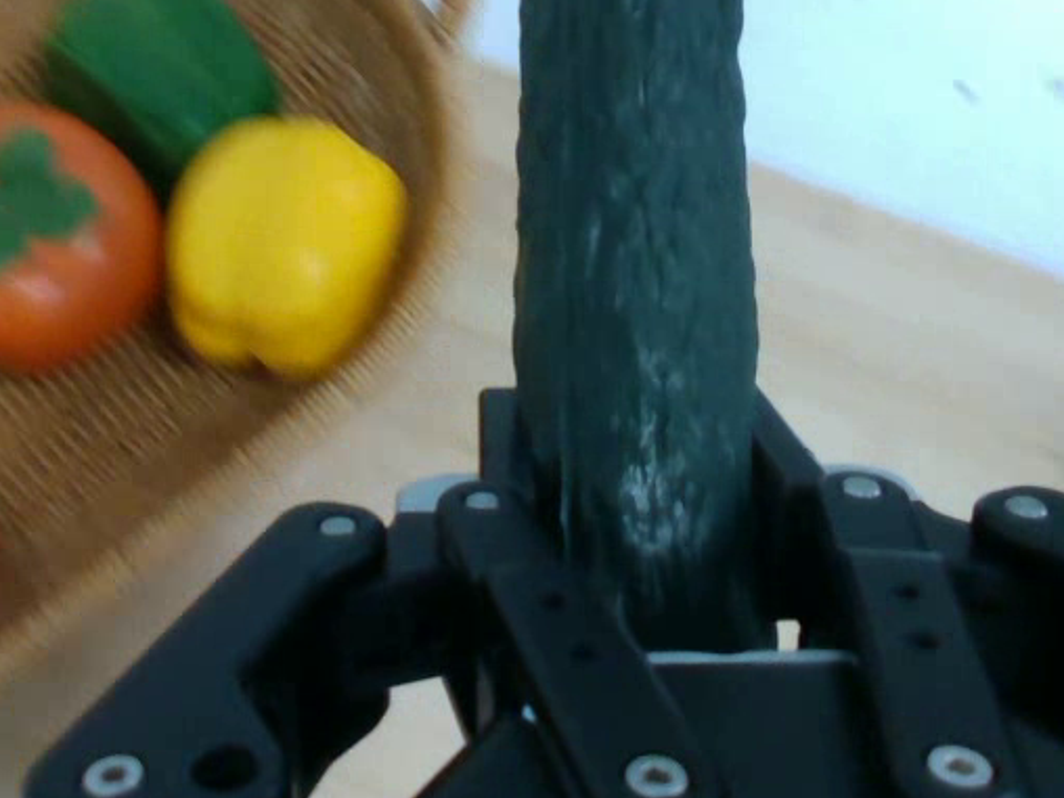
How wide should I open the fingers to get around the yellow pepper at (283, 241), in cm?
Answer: about 7.5 cm
